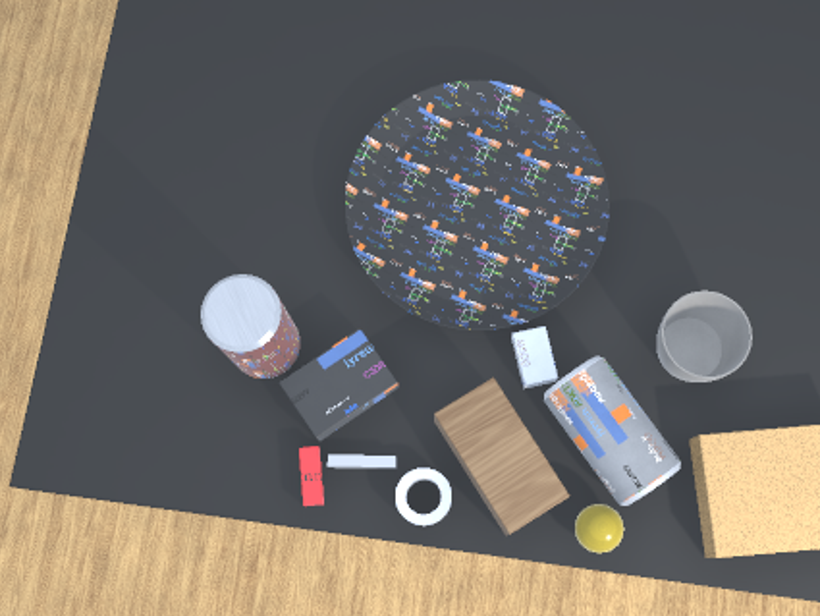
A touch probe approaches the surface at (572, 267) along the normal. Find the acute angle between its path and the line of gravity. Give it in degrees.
about 30°
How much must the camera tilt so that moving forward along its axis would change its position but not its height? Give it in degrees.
about 75°
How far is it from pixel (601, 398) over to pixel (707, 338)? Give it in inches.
about 5.7 inches
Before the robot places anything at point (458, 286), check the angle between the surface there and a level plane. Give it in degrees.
about 0°
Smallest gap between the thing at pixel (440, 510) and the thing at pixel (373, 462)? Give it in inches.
about 0.5 inches
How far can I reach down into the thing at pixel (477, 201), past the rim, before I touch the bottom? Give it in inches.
about 0.7 inches
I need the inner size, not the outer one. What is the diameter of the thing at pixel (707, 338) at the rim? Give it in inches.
about 3.0 inches
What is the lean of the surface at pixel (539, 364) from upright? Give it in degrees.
about 90°
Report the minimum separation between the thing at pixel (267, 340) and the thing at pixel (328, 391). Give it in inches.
about 0.4 inches
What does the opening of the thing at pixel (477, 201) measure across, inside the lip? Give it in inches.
about 9.8 inches
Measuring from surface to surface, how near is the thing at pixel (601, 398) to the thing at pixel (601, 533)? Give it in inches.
about 0.2 inches
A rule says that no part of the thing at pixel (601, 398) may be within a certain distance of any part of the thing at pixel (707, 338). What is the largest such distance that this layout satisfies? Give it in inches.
about 1.7 inches
